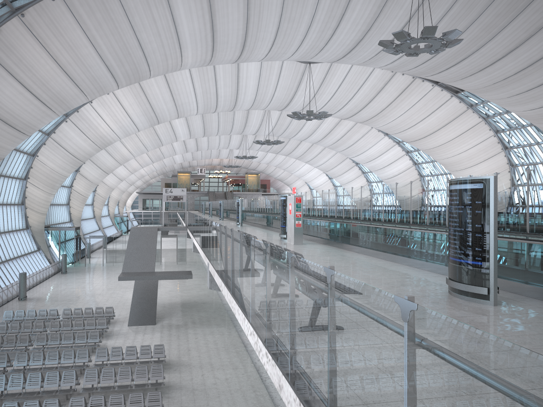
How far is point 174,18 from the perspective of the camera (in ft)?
82.3

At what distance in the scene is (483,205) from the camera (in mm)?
6889

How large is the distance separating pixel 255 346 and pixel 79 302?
2862cm

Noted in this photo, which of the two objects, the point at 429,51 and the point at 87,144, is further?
the point at 87,144

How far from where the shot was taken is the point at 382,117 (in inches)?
1985

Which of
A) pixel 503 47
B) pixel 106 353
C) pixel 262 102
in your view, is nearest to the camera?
pixel 106 353

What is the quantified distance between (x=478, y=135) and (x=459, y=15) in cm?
2401

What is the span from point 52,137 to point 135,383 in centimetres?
3007

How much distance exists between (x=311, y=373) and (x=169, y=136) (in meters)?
62.3

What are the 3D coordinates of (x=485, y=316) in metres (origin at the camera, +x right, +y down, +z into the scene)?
(2.80, 1.48, 6.13)

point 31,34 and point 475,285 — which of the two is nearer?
point 475,285

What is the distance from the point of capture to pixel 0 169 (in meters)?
35.3

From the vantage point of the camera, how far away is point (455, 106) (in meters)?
46.7

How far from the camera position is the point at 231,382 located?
55.8 ft

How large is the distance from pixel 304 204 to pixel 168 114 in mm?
24749

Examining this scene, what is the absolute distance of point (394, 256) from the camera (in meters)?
12.0

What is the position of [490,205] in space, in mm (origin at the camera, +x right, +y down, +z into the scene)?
(3178, 35, 6815)

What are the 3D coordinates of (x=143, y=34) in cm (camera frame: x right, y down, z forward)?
(-691, -911, 2537)

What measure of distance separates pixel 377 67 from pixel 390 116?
13974 millimetres

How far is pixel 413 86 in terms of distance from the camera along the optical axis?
4532cm

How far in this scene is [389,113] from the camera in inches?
1939

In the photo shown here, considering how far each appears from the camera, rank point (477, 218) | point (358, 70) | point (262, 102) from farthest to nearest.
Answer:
1. point (262, 102)
2. point (358, 70)
3. point (477, 218)

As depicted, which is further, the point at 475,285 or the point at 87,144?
the point at 87,144
